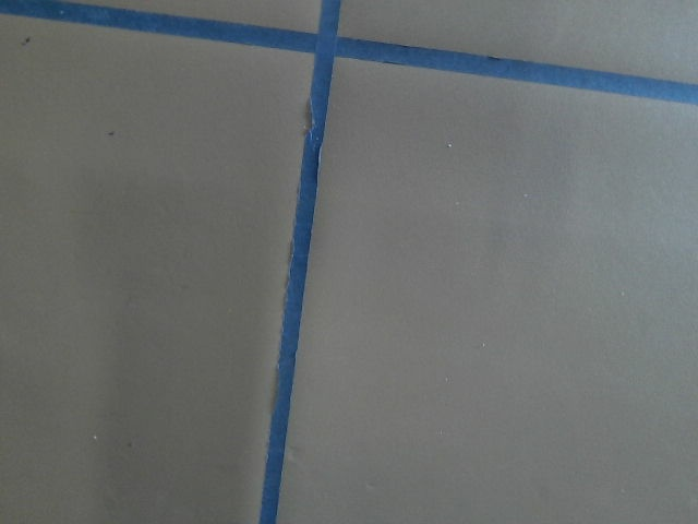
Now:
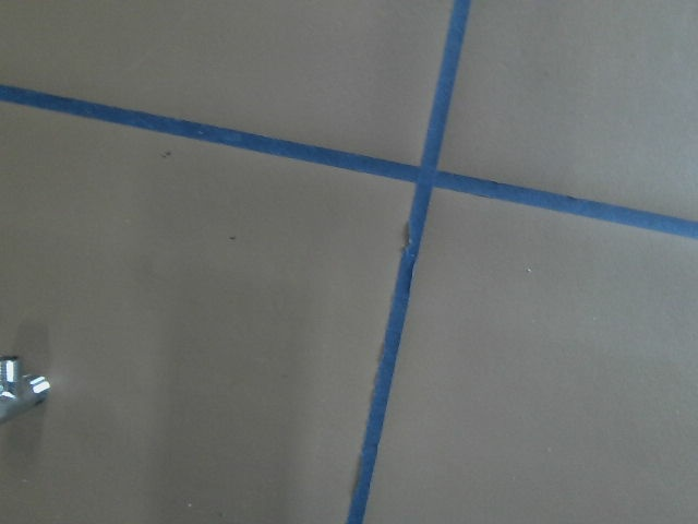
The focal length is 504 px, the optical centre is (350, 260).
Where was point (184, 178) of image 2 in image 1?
[49, 67]
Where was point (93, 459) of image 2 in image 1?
out of view
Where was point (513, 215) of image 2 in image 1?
[427, 83]
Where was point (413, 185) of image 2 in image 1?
[312, 55]
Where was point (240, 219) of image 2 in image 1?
[117, 111]
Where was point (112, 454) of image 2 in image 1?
[5, 387]
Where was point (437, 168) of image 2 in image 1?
[338, 34]
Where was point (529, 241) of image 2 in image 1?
[448, 113]
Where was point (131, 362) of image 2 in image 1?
[13, 284]
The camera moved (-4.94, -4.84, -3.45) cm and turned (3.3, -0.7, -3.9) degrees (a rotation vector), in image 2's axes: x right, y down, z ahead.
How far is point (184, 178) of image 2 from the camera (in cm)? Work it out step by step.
Match in image 1: (49, 67)
Lens distortion: small
Without the rotation = (49, 67) rotated by (-3.3, 0.7, 3.9) degrees = (76, 82)
Parallax in x = 76 − 184 = -108 px
Pixels from centre = 76 − 350 = -274 px
Depth = (focal length × move right − pixels from centre × move ahead) ÷ parallax = (504 × (-4.94) − (-274) × (-3.45)) ÷ (-108) = (-2489.76 − 945.3) ÷ (-108) = -3435.06 ÷ (-108) = 31.8 cm
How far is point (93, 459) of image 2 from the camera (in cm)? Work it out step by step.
Match in image 1: out of view, so can't triangulate
Estimated depth ≈ 32.8 cm
